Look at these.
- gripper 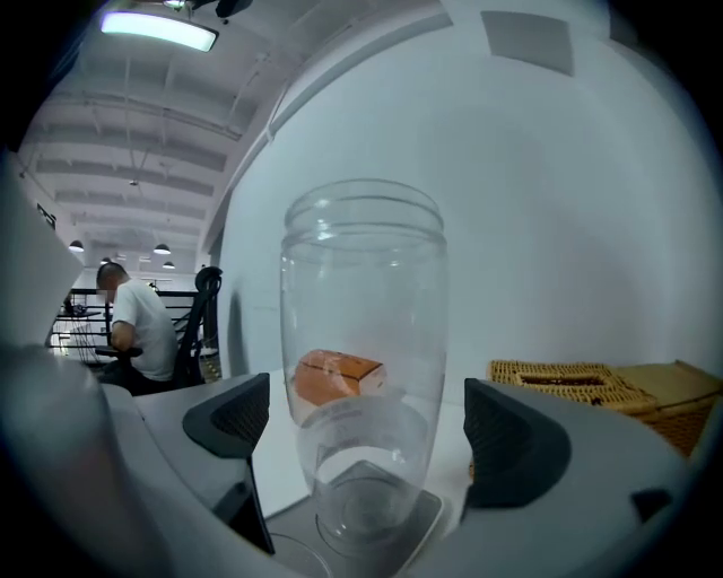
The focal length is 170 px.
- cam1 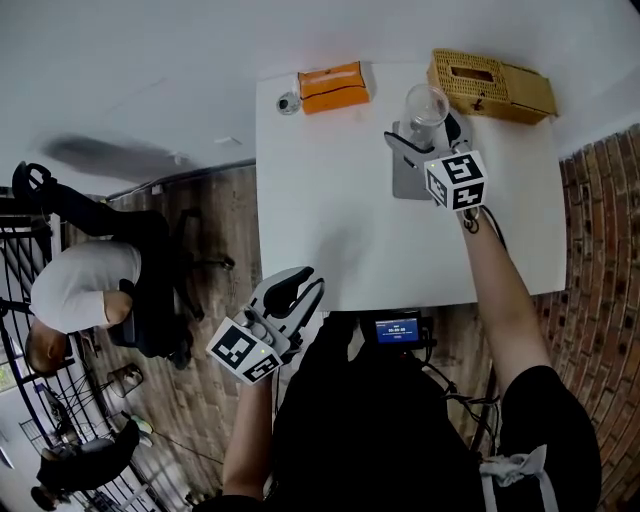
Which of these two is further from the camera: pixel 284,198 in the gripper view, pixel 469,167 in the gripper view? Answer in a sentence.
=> That's pixel 284,198 in the gripper view.
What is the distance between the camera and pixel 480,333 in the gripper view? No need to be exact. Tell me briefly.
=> Estimated at 22 cm.
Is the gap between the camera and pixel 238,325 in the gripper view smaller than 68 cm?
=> No
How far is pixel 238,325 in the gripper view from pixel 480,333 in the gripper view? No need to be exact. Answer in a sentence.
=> I get 115 cm.
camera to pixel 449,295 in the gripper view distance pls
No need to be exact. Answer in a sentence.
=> The depth is 25 cm.
